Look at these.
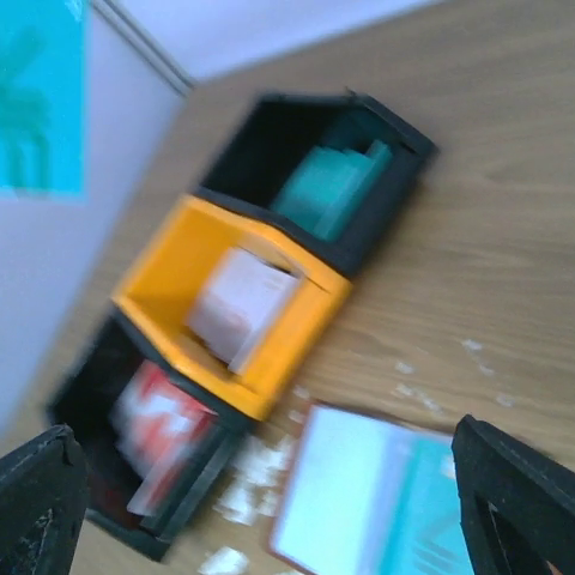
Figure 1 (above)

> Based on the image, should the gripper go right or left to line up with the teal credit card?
Left.
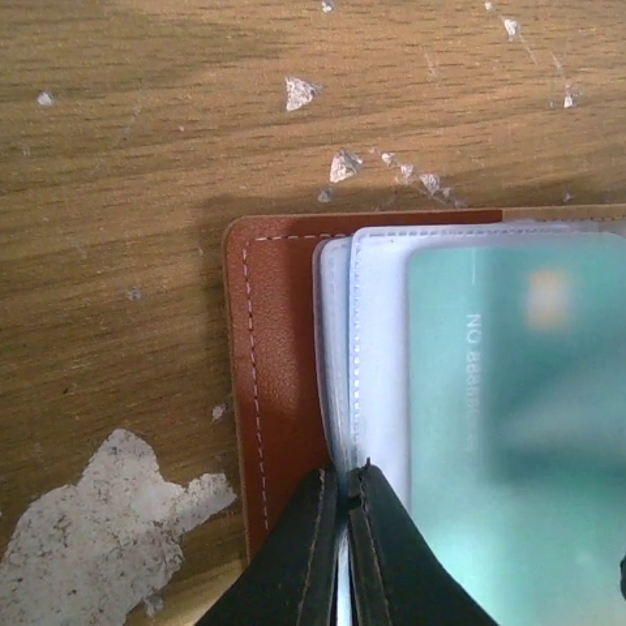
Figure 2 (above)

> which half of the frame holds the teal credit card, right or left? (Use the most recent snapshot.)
Right.
